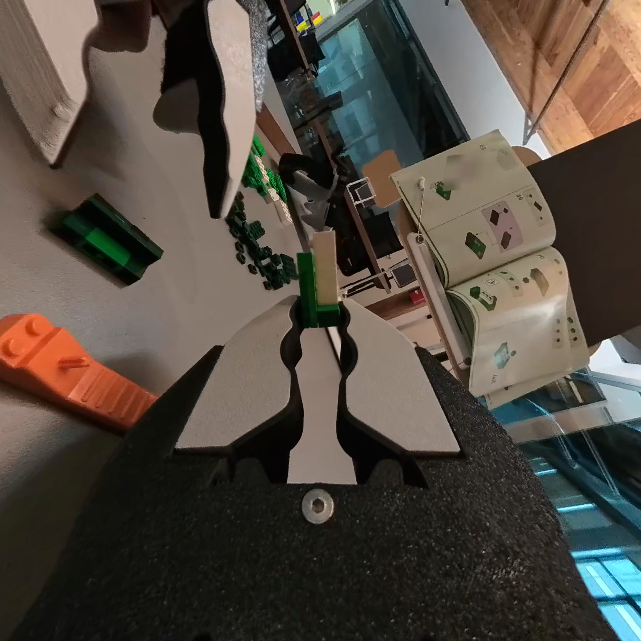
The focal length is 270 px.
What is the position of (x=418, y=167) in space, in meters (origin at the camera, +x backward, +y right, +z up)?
(-0.400, 0.146, 0.228)

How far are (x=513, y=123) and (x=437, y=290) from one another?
448.0cm

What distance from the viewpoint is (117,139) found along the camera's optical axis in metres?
0.15

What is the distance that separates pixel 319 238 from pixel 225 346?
5.9 cm

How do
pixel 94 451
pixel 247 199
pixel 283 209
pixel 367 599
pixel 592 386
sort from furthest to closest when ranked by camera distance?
pixel 592 386, pixel 283 209, pixel 247 199, pixel 94 451, pixel 367 599

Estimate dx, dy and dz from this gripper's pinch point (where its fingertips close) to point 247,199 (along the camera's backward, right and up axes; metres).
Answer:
(-0.156, -0.081, 0.126)

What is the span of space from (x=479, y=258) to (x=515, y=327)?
10.6 cm

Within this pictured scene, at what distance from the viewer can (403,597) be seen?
0.130ft

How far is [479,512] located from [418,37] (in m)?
5.80

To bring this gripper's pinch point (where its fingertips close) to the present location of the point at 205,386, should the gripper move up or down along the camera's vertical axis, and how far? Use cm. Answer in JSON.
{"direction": "down", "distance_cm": 2.9}

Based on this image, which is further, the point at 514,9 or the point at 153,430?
the point at 514,9

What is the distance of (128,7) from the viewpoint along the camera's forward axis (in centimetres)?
12.7

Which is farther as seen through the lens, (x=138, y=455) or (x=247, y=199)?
(x=247, y=199)

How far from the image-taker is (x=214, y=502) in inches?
1.95

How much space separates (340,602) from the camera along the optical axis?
0.04 metres

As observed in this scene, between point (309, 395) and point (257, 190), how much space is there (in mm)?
259

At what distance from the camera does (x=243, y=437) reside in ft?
0.21

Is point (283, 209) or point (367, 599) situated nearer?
point (367, 599)

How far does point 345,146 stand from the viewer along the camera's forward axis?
169.55 inches

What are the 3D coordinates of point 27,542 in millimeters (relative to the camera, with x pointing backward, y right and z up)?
(-70, -76, -58)

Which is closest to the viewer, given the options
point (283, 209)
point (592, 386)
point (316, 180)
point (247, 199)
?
point (247, 199)

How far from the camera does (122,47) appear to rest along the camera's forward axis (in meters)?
0.14

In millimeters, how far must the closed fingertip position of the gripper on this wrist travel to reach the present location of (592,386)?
4355

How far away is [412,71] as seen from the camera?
395.7cm

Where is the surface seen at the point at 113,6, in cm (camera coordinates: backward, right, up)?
(-12.4, -9.5, 14.5)

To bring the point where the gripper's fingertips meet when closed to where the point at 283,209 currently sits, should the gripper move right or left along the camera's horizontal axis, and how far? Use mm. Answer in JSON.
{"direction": "left", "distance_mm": 52}

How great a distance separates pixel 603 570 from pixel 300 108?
827.0 cm
